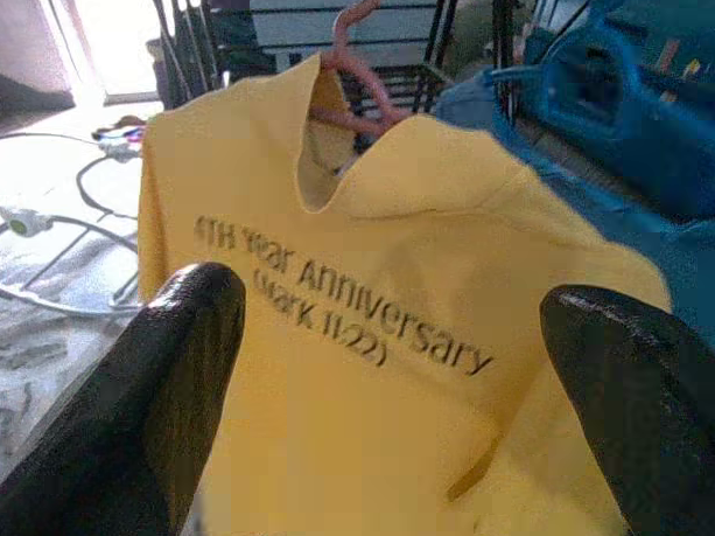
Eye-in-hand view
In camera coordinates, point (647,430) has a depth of 6.8 cm.
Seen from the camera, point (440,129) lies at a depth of 23.7 cm.
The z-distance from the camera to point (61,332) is 105.2 cm.
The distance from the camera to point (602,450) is 8.1 cm.
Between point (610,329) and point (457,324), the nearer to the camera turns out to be point (610,329).
